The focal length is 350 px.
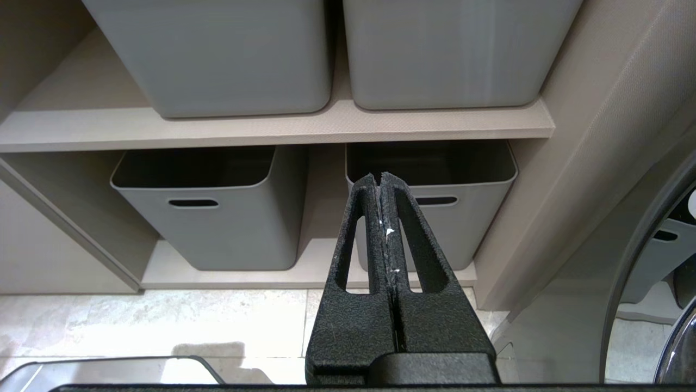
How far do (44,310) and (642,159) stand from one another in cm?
109.5

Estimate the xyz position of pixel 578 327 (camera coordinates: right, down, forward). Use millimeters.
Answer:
(235, 134, 361)

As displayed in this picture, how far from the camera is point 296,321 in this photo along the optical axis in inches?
28.83

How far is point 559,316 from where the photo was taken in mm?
400

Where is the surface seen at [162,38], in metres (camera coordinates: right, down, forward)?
(-0.199, -0.168, 0.368)

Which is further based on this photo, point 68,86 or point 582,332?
point 68,86

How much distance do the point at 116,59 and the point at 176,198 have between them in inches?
10.27

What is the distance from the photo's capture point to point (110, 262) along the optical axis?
2.236ft

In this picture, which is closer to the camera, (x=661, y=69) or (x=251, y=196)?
(x=661, y=69)

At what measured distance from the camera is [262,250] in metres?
0.693

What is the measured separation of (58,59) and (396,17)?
0.589 metres

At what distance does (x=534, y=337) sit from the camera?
0.466 metres

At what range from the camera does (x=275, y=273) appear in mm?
765

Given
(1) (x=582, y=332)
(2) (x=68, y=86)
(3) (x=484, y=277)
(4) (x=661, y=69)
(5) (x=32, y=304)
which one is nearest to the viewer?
(4) (x=661, y=69)

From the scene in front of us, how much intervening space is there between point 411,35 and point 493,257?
423 millimetres

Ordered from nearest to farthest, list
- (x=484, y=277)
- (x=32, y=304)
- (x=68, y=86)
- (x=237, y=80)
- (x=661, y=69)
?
(x=661, y=69)
(x=237, y=80)
(x=68, y=86)
(x=484, y=277)
(x=32, y=304)

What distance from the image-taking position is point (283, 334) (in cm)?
71.8

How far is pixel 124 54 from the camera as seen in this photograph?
0.386 meters

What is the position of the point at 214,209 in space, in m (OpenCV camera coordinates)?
(-0.225, 0.019, 0.582)

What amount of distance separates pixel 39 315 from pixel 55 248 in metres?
0.278

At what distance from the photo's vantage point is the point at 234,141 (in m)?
0.449

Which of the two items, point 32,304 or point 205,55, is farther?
point 32,304

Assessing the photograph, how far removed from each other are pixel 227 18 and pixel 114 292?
27.72 inches
